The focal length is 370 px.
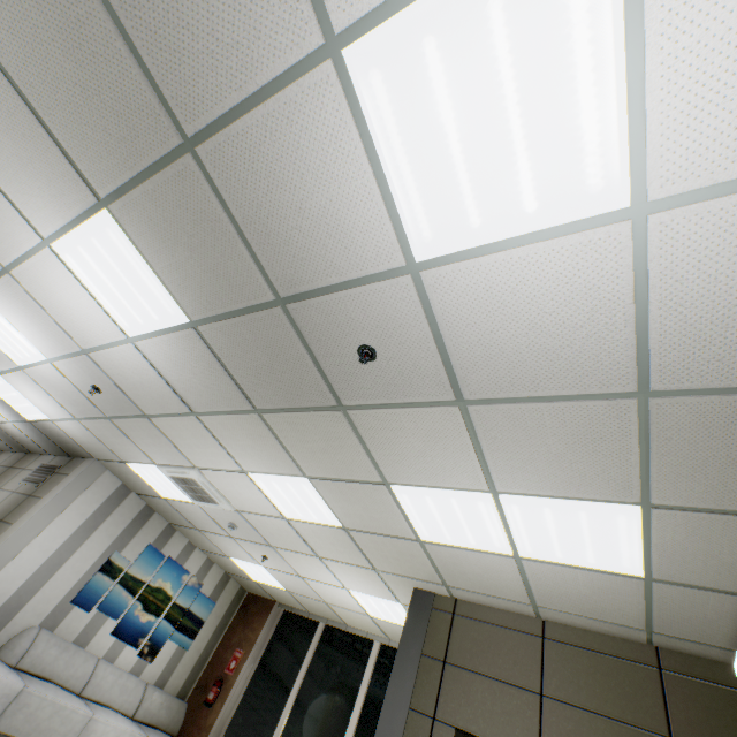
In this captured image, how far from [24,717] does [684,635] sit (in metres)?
7.95

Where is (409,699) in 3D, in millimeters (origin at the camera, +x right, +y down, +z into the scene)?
(443, 3590, 3996)

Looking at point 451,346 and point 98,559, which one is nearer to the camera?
point 451,346

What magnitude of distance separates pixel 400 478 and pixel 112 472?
6.16 m

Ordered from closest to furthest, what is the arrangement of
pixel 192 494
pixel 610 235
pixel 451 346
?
1. pixel 610 235
2. pixel 451 346
3. pixel 192 494

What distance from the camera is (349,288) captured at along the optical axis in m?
2.26

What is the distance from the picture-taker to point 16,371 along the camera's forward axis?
5.29 m

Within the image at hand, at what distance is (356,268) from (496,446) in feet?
5.22

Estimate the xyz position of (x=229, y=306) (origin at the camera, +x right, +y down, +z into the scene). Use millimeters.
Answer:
(-1036, -460, 2752)

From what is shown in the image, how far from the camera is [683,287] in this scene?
5.25 feet

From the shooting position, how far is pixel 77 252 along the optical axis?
3014mm

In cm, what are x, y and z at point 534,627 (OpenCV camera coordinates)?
(185, 287, 409)

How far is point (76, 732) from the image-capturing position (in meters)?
5.39

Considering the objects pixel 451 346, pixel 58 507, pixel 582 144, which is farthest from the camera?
pixel 58 507

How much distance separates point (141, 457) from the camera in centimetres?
568

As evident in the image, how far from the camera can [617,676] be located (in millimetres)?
3531

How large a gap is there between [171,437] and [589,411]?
15.3 feet

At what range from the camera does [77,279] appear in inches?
129

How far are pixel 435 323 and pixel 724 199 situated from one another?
4.23ft

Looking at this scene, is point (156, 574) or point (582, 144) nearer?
point (582, 144)

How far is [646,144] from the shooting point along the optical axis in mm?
1355

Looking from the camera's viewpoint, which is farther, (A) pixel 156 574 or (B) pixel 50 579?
(A) pixel 156 574

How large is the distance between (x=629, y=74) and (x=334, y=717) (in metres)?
9.09
